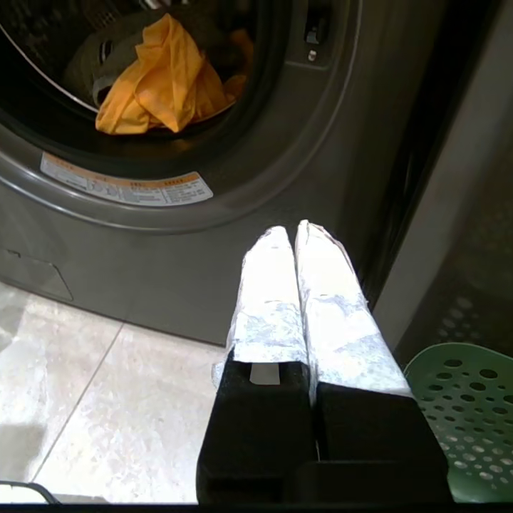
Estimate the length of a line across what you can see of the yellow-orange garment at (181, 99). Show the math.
Physical size ~ 12.4 cm
Opposite edges: (126, 68), (211, 116)
Apparent size = sqrt((211 - 126)**2 + (116 - 68)**2) = 98 px
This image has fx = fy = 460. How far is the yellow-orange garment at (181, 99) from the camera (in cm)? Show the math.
Distance from the camera = focal length * physical size / apparent size = 460 * 12.4 / 98 = 58.2 cm
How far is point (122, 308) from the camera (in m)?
0.804
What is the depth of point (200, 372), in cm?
80.0
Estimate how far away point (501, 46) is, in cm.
33.0
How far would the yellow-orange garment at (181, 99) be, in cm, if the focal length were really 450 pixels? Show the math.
Distance from the camera = focal length * physical size / apparent size = 450 * 12.4 / 98 = 56.9 cm
